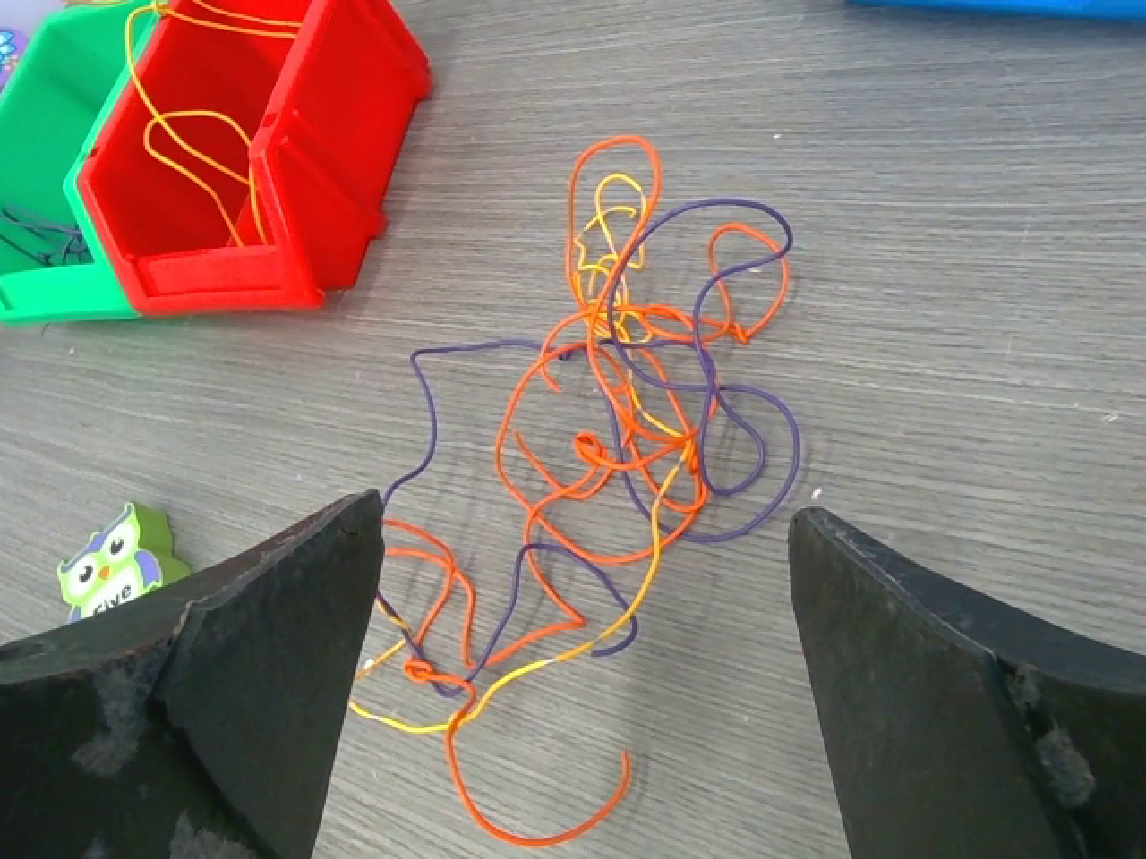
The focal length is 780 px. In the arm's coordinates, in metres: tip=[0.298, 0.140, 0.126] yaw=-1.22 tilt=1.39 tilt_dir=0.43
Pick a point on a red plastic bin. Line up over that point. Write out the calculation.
Red plastic bin: at (321, 90)
Going straight down, the gripper lands at: (726, 642)
Error right in the picture ≈ -0.144 m
Error up in the picture ≈ 0.237 m
Picture right, in the arm's axes = (cos(yaw), sin(yaw)) = (cos(-1.22), sin(-1.22)) = (0.344, -0.939)
Picture up, in the arm's axes = (-sin(yaw), cos(yaw)) = (0.939, 0.344)
Move = error right × picture right + error up × picture up = -0.144 × (0.344, -0.939) + 0.237 × (0.939, 0.344) = (0.173, 0.217) m
Target = tip + move = (0.298, 0.140) + (0.173, 0.217) = (0.471, 0.357) m
Distance to move = √(0.173² + 0.217²) = 0.278 m
Lined up before moving (within 0.02 m)? 0.278 ≥ 0.02, so no
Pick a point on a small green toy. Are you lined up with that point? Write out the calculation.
Small green toy: at (126, 564)
Going straight down, the gripper lands at: (726, 642)
Error right in the picture ≈ -0.254 m
Error up in the picture ≈ 0.049 m
Picture right, in the arm's axes = (cos(yaw), sin(yaw)) = (cos(-1.22), sin(-1.22)) = (0.344, -0.939)
Picture up, in the arm's axes = (-sin(yaw), cos(yaw)) = (0.939, 0.344)
Move = error right × picture right + error up × picture up = -0.254 × (0.344, -0.939) + 0.049 × (0.939, 0.344) = (-0.041, 0.255) m
Target = tip + move = (0.298, 0.140) + (-0.041, 0.255) = (0.257, 0.395) m
Distance to move = √((-0.041)² + 0.255²) = 0.258 m
Lined up (within 0.02 m)? 0.258 ≥ 0.02, so no
